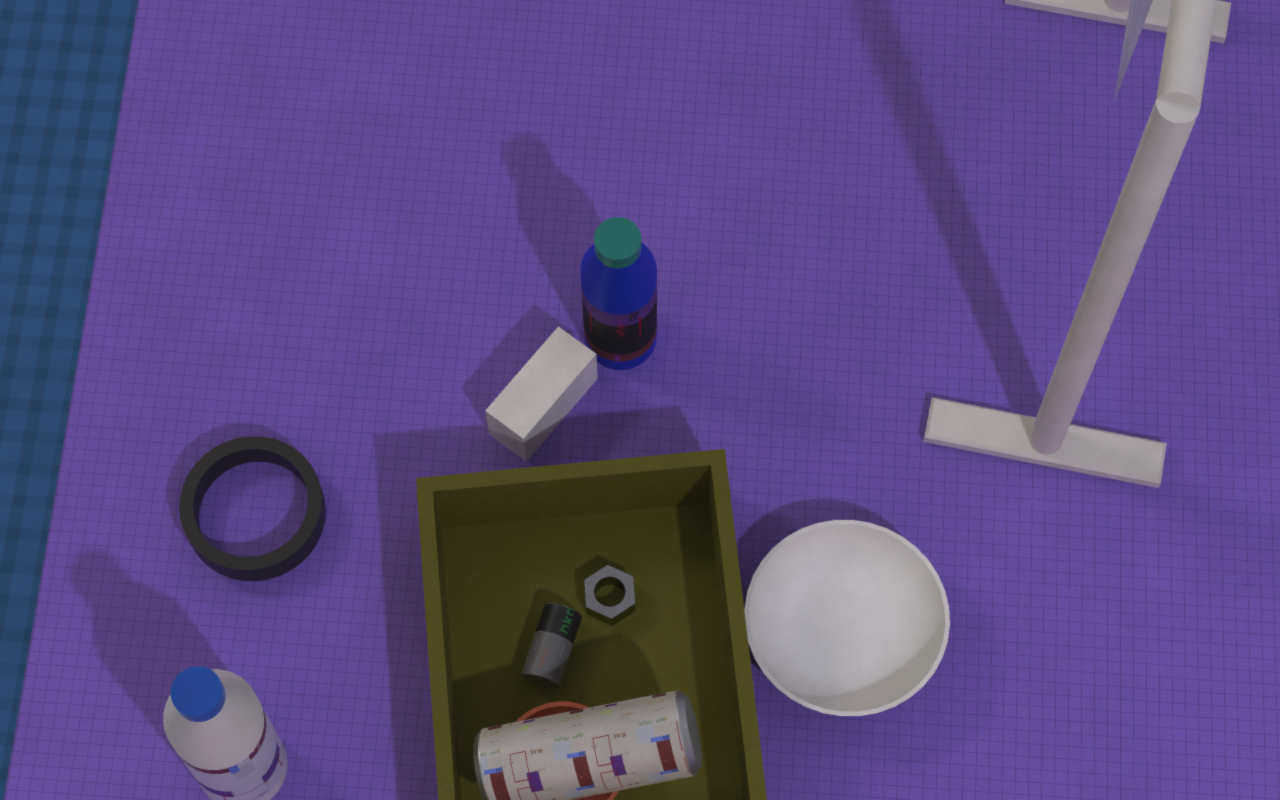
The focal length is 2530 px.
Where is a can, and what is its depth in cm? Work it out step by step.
Position in the image: (590, 750)
Edge pixels: (476, 774), (697, 730)
Span in the image = sqrt((697 - 476)^2 + (774 - 730)^2) = 225 px
Real span: about 13.8 cm
Distance from the camera = focal length * real span / span in the image = 2530 * 13.8 / 225 = 155.2 cm
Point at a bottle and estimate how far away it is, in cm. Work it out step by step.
Position in the image: (619, 296)
Edge pixels: (582, 293), (656, 293)
Span in the image = 656 - 582 = 74 px
Real span: about 4.8 cm
Distance from the camera = focal length * real span / span in the image = 2530 * 4.8 / 74 = 164.1 cm
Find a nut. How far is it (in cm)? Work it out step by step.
Position in the image: (602, 580)
Edge pixels: (607, 565), (612, 625)
Span in the image = sqrt((612 - 607)^2 + (625 - 565)^2) = 60 px
Real span: about 4.0 cm
Distance from the camera = focal length * real span / span in the image = 2530 * 4.0 / 60 = 168.7 cm
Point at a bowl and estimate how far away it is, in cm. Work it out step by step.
Position in the image: (847, 618)
Edge pixels: (745, 618), (949, 618)
Span in the image = 949 - 745 = 204 px
Real span: about 13.2 cm
Distance from the camera = focal length * real span / span in the image = 2530 * 13.2 / 204 = 163.7 cm
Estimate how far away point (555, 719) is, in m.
1.55
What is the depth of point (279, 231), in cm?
177.4
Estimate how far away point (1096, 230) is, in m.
1.77
